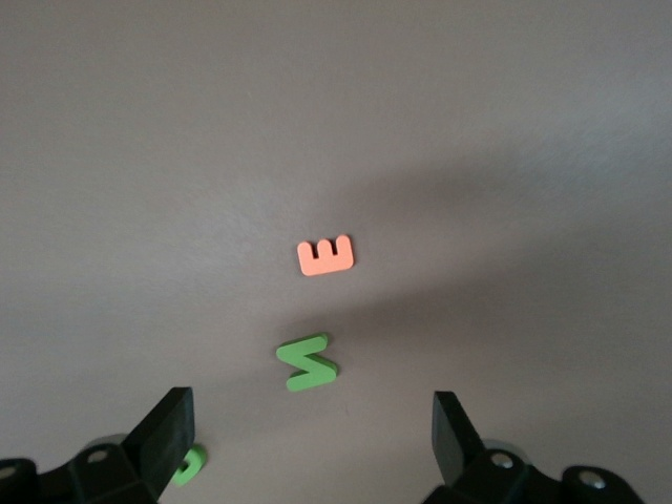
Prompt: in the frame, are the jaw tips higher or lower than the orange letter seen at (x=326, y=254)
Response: Lower

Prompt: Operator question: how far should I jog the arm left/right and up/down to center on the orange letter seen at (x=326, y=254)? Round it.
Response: Right: 0 cm / up: 6 cm

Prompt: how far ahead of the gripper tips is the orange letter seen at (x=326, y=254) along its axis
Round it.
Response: 8 cm

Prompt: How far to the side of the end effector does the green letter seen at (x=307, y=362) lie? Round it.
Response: Left: 1 cm

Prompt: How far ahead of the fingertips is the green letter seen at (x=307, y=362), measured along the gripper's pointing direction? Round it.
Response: 9 cm

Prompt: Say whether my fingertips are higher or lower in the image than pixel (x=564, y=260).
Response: Lower

